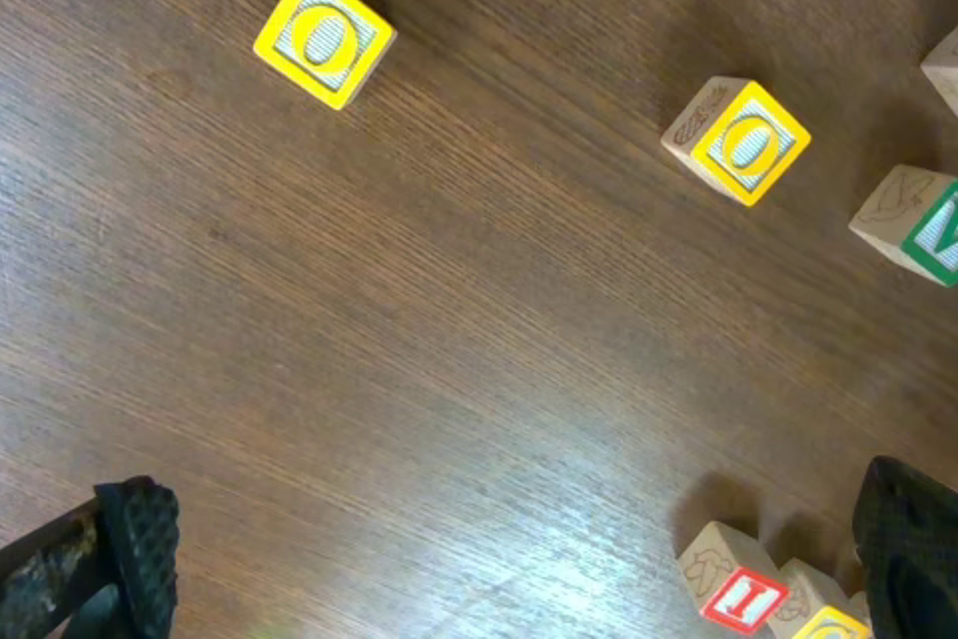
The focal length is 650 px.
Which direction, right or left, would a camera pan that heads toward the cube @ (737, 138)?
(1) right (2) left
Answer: (1)
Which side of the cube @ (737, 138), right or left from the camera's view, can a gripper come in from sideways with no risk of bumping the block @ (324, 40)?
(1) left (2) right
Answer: (2)
